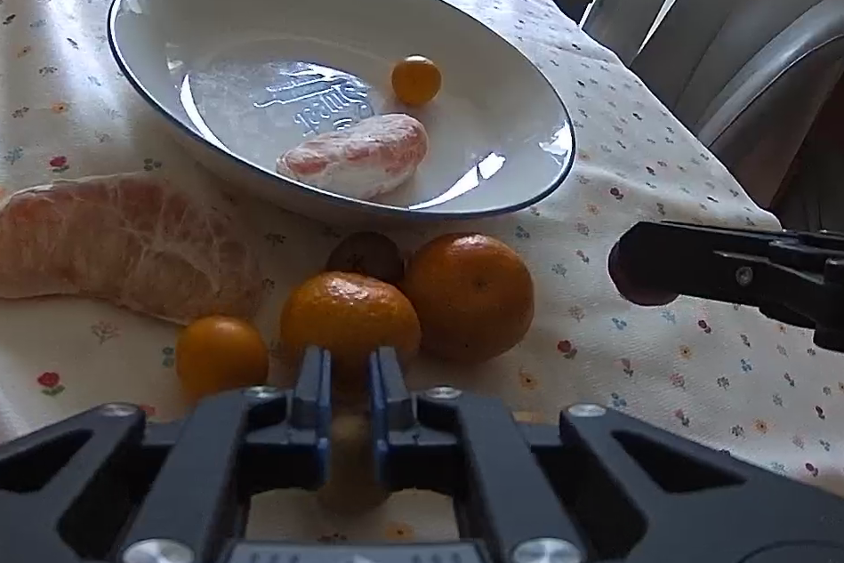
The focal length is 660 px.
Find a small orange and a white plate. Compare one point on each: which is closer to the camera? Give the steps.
Small orange: pixel (466, 285), depth ≈ 19.8 cm
White plate: pixel (253, 52), depth ≈ 31.1 cm
Comparison: 19.8 < 31.1
Closer to the camera: small orange
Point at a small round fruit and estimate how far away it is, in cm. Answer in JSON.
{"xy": [224, 353], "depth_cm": 16.4}
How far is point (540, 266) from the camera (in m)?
0.269
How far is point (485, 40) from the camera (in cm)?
34.1
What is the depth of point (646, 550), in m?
0.057
